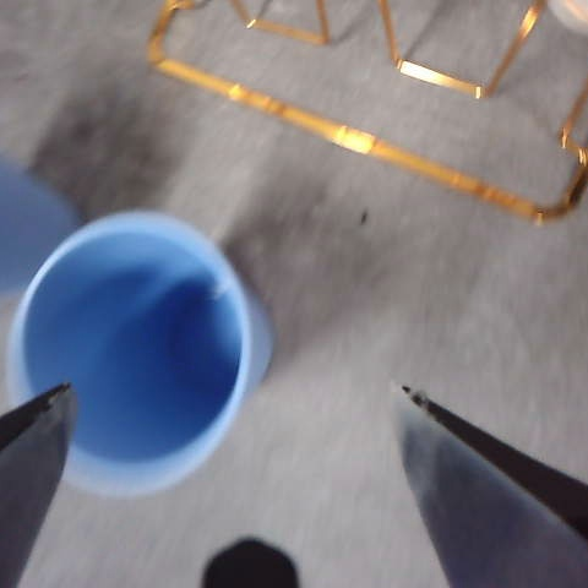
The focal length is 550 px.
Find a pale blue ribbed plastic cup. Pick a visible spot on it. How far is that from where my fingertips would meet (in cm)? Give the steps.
Where the fingertips would meet: pixel (243, 398), depth ≈ 13.4 cm
Pale blue ribbed plastic cup: pixel (137, 312), depth ≈ 25.6 cm
Forward = object depth − fingertip depth = 25.6 − 13.4 = 12.2 cm
Right of the fingertips ≈ -4.9 cm
Down from the fingertips ≈ -1.6 cm
Straight-line distance = √(forward² + right² + down²) = √(12.2² + (-4.9)² + (-1.6)²) = 13.2 cm
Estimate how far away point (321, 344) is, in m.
0.27
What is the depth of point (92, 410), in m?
0.21
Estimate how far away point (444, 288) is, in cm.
25.9
